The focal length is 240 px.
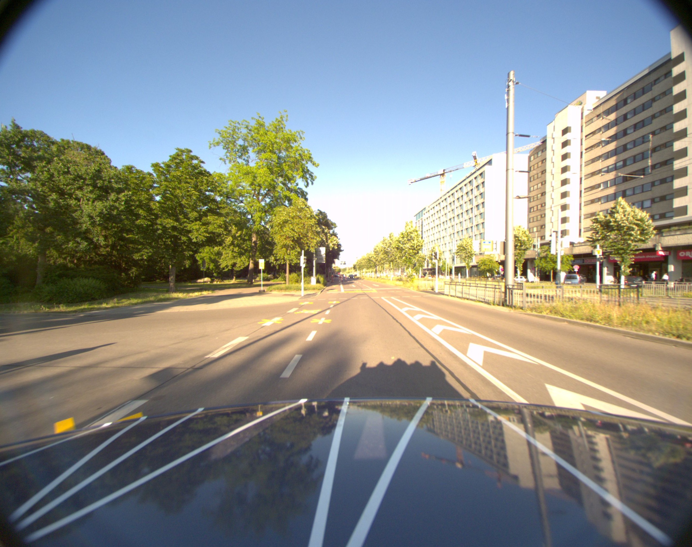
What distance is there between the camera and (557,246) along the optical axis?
1204cm

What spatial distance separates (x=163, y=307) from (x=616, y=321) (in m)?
18.8

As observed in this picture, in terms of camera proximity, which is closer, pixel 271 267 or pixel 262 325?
pixel 262 325

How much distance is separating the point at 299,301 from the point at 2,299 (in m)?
16.1

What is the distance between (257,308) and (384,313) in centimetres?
692

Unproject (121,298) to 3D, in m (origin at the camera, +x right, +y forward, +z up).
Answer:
(-14.80, 15.89, -1.47)

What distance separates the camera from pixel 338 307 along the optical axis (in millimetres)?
12350

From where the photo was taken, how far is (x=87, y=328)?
8.07m

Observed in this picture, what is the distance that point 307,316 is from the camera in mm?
9859

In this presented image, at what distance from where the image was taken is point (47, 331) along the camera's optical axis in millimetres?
7800

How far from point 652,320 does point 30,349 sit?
1635 cm

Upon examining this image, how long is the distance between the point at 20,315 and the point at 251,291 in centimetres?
1344

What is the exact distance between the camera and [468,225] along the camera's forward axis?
74983 mm

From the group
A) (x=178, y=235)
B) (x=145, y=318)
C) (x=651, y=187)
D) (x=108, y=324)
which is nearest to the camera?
(x=108, y=324)

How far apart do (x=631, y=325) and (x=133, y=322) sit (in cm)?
1568

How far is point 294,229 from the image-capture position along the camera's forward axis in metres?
22.9

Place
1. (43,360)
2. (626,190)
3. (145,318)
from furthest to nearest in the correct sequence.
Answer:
(626,190) → (145,318) → (43,360)

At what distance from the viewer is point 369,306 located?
40.0 feet

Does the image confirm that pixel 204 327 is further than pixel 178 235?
No

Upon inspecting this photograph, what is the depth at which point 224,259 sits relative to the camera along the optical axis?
42484 millimetres

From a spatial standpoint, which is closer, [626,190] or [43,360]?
[43,360]

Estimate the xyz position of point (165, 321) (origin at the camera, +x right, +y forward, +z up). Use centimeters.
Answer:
(-700, 934, -173)

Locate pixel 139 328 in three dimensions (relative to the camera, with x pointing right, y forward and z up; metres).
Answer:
(-6.86, 8.02, -1.72)
